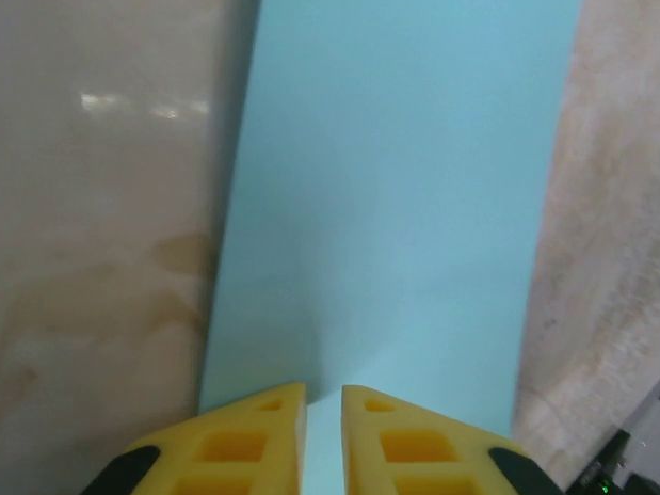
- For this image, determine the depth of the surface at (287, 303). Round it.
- 8 centimeters.
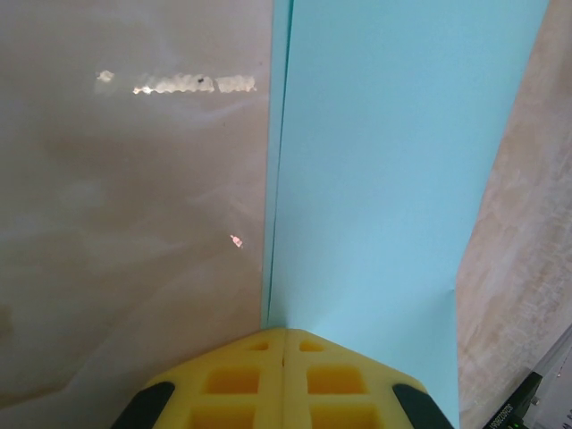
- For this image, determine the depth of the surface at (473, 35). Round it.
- 9 centimeters.
